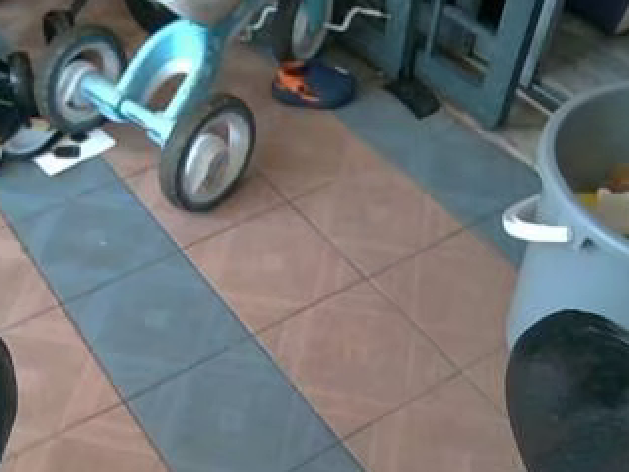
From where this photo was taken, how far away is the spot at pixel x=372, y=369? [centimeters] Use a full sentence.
The range from the camera to the spot at pixel x=372, y=369 is 104.2 centimeters.
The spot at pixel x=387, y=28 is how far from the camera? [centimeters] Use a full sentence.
The camera sees the spot at pixel x=387, y=28 at a depth of 142.3 centimeters.
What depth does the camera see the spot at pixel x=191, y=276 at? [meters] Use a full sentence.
From where the picture was taken, the spot at pixel x=191, y=276 is about 1.137 meters away.
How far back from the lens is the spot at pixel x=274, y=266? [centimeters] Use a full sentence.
The camera sees the spot at pixel x=274, y=266 at a depth of 115.5 centimeters.
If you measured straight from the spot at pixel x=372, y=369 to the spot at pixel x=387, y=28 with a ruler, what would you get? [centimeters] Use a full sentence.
The distance from the spot at pixel x=372, y=369 to the spot at pixel x=387, y=28 is 64.1 centimeters.
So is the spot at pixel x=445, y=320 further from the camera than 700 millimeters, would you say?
yes
